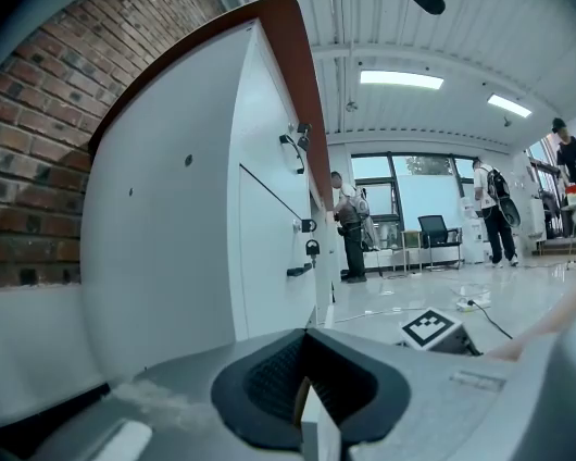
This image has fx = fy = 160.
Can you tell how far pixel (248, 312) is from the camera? 9.9 centimeters
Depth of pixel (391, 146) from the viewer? 299.3 centimeters
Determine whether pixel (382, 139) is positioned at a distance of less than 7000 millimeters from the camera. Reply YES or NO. YES
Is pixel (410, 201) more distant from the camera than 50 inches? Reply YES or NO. YES
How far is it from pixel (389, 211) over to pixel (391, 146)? 144.8 centimeters
